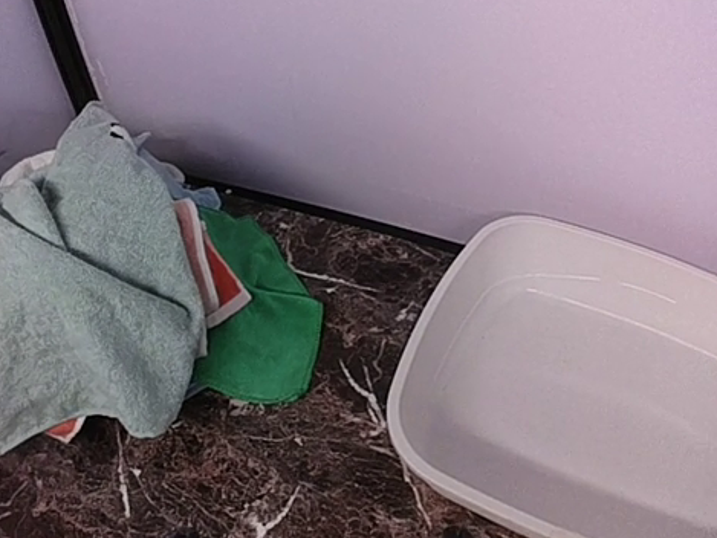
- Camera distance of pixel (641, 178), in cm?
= 42.9
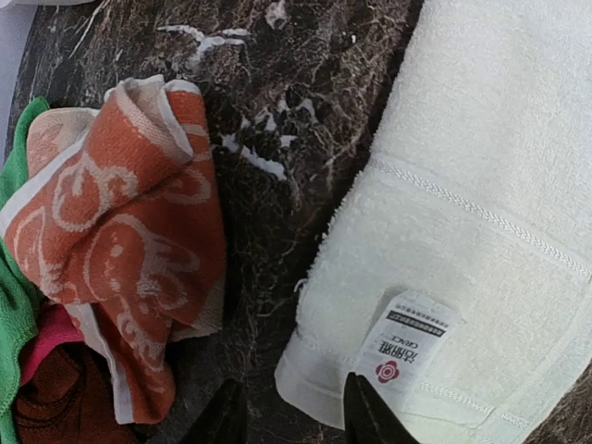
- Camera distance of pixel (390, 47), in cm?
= 11.0
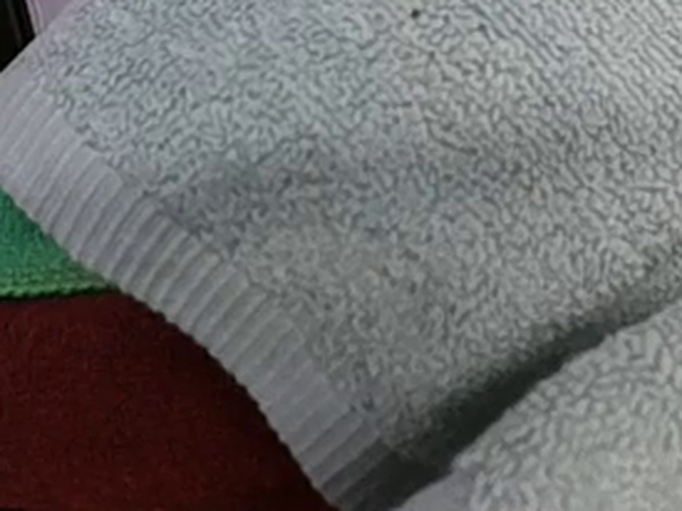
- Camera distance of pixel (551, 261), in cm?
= 10.8
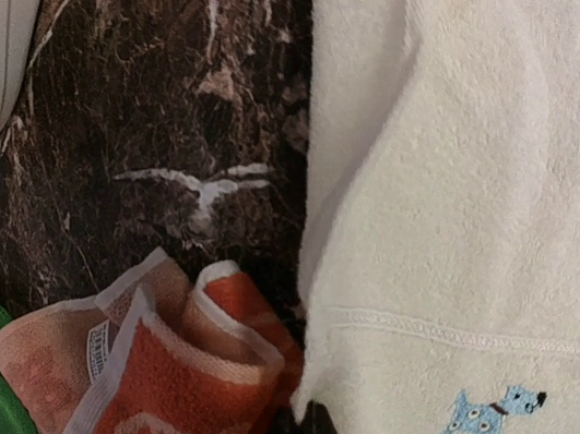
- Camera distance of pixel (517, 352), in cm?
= 12.3
